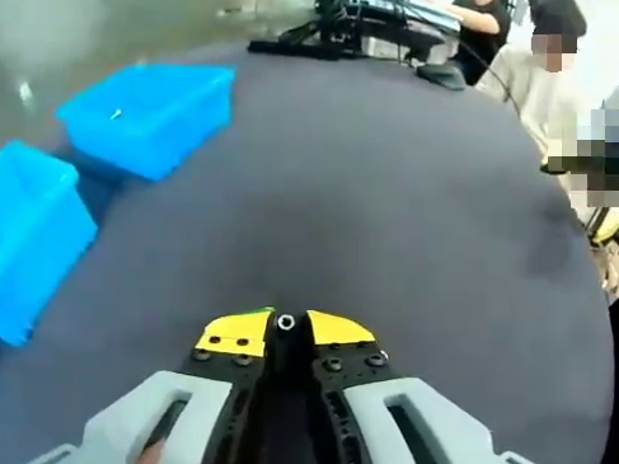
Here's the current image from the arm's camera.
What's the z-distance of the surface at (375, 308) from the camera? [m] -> The surface at (375, 308) sits about 0.135 metres away.
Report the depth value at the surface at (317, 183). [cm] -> Close to 19.6 centimetres.
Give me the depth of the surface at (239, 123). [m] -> 0.250 metres.
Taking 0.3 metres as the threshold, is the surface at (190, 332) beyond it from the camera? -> no
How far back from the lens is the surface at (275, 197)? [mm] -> I'd say 184 millimetres.
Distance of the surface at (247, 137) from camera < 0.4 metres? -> yes
